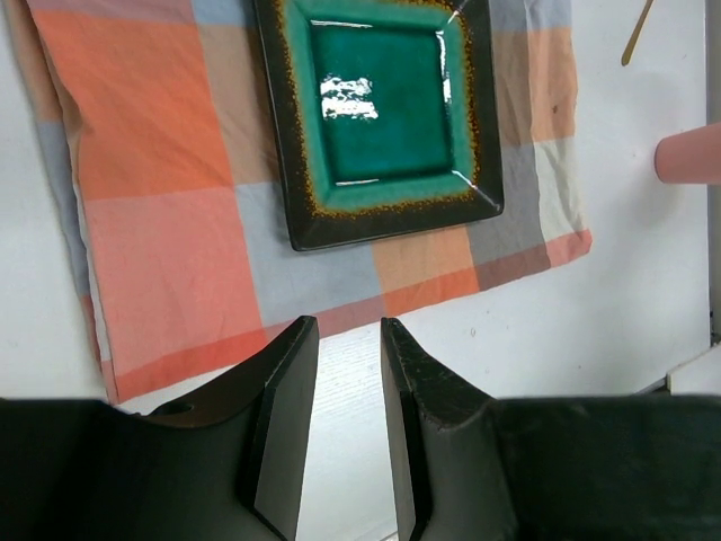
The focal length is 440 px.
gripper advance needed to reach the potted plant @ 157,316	Not in frame
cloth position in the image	170,215
